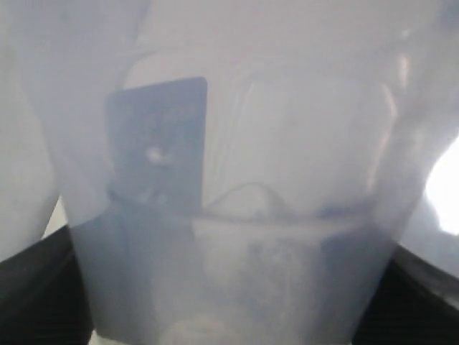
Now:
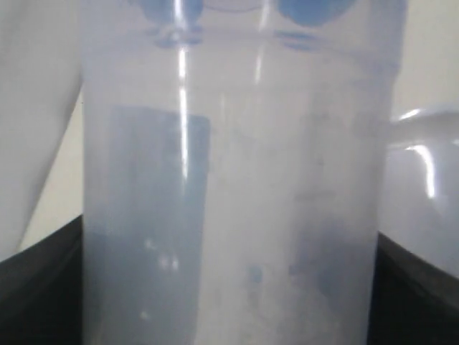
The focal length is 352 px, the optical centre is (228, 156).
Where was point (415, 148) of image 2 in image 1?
out of view
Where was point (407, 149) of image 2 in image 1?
out of view
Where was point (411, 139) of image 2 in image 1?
out of view
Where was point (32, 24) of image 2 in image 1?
out of view
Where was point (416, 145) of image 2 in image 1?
out of view
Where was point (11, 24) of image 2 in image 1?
out of view
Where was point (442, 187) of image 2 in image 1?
out of view
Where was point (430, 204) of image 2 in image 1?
out of view
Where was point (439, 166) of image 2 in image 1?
out of view
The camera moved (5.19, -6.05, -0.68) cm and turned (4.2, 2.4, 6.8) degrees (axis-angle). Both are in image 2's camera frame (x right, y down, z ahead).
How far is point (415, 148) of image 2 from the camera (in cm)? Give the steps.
In image 1: out of view, so can't triangulate
Depth ~ 20.5 cm
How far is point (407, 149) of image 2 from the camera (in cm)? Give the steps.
In image 1: out of view, so can't triangulate
Depth ~ 20.8 cm
